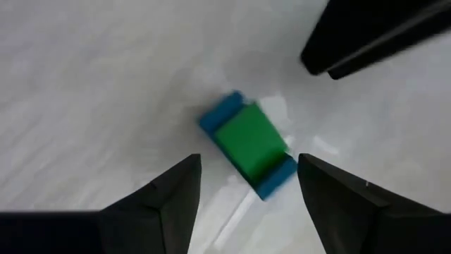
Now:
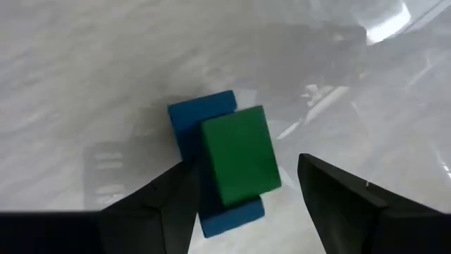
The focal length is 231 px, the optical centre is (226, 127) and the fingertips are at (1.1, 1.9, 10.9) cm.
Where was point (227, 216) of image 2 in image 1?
[273, 178]
